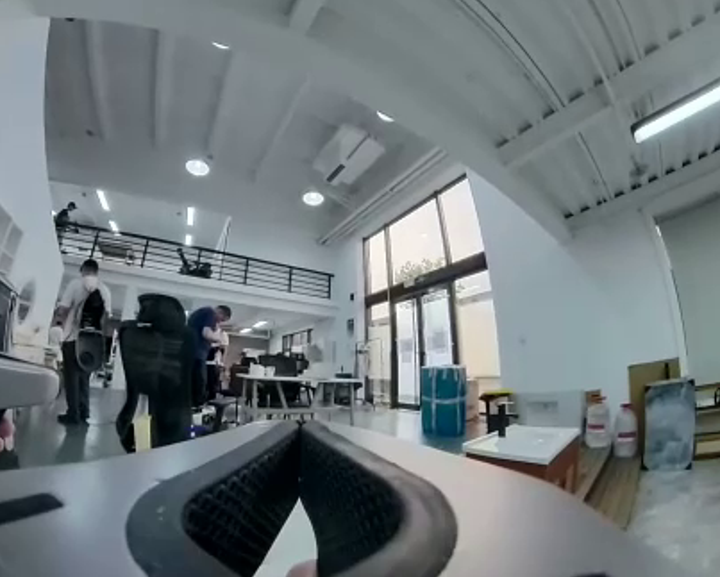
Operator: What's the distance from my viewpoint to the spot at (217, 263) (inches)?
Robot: around 265.3 inches
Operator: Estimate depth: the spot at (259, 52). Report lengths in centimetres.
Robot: around 108.7 centimetres
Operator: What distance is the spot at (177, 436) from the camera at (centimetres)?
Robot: around 99.9 centimetres
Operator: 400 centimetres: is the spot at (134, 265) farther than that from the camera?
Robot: yes
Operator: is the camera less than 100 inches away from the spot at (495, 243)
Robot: no
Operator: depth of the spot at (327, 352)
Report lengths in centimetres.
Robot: around 764.4 centimetres
